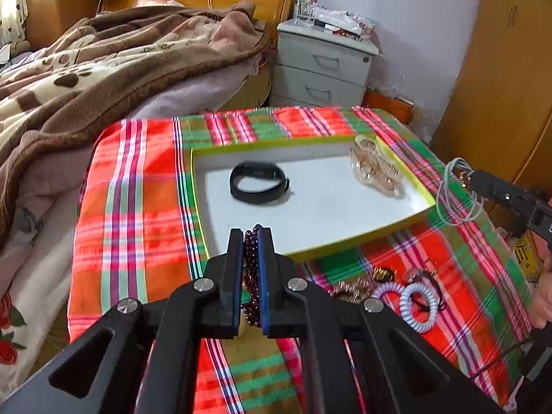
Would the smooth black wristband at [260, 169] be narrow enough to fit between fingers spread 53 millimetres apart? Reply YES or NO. NO.
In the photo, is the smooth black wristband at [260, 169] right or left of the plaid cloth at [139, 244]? right
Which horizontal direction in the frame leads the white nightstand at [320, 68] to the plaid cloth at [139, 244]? left
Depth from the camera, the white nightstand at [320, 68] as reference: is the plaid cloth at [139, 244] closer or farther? closer
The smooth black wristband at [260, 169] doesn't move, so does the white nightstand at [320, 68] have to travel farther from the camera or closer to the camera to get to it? closer
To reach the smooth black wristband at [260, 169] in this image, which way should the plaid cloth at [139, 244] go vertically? up
